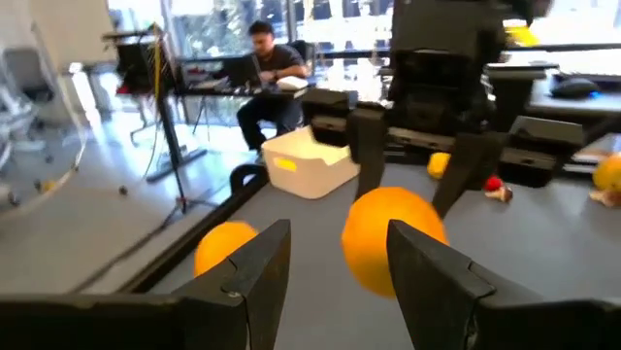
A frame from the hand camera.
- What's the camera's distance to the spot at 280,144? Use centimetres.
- 60.5 cm
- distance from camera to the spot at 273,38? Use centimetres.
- 257.7 cm
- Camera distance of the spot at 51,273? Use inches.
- 67.5 in
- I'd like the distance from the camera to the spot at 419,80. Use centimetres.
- 20.8 cm
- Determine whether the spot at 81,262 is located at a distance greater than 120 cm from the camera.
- Yes
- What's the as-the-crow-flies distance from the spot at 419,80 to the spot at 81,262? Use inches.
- 86.2 in
